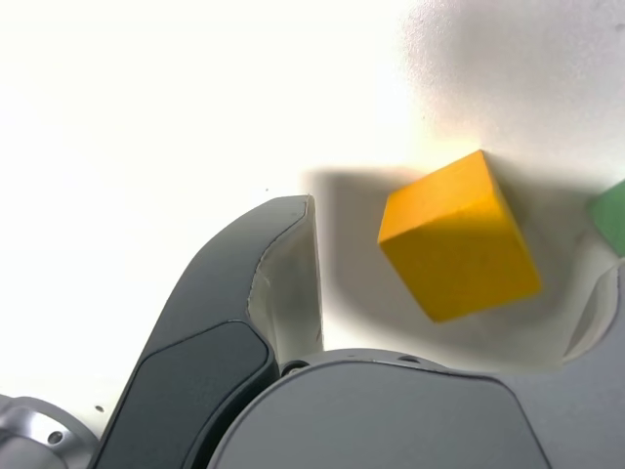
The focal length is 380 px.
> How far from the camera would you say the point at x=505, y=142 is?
14.0 cm
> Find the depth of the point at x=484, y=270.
12.9 cm
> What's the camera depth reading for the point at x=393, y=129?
14.9 cm
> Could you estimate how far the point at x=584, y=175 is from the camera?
13.9 cm
